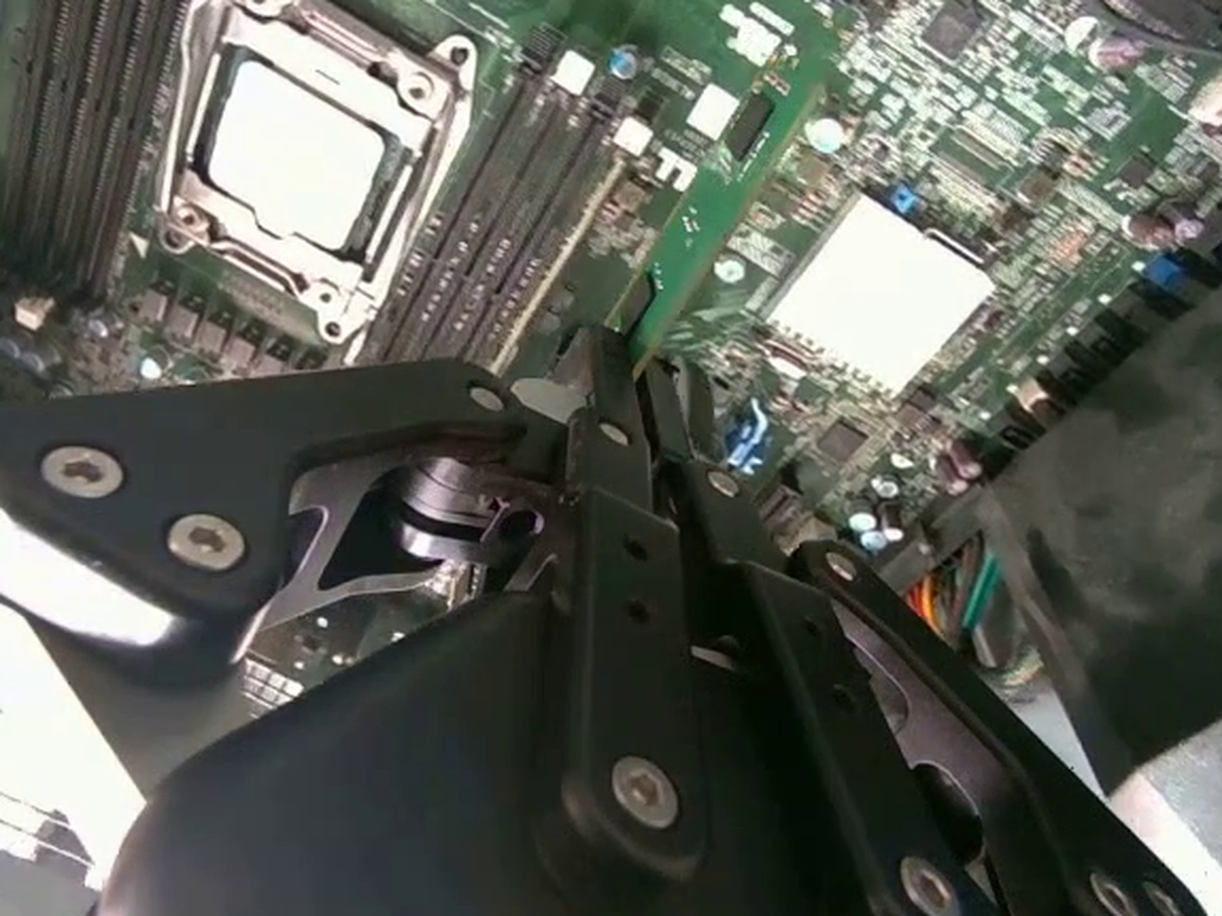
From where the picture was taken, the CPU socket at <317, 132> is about 9.1 in away.
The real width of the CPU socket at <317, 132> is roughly 3.0 in.
